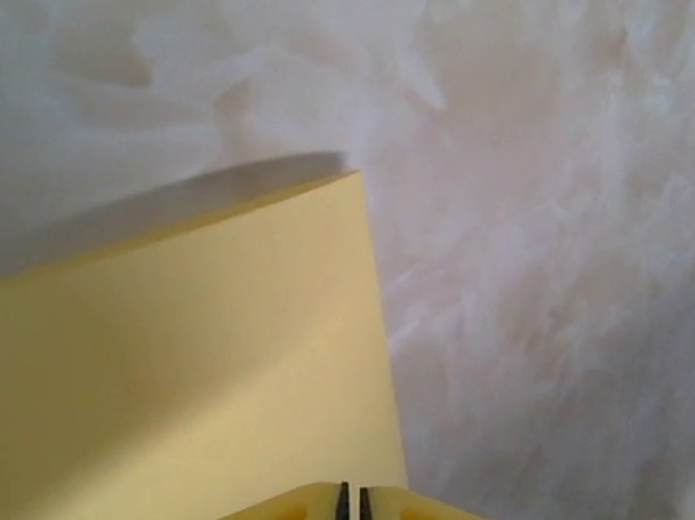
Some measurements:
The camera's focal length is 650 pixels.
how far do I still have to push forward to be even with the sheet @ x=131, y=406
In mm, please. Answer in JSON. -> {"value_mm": 15}
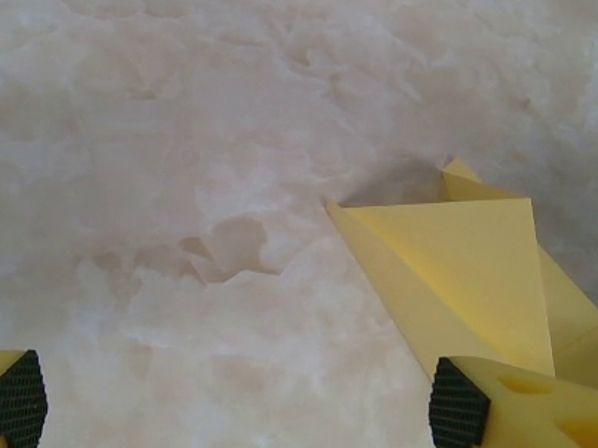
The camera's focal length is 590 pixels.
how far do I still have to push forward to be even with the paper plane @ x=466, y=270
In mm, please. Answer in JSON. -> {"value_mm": 128}
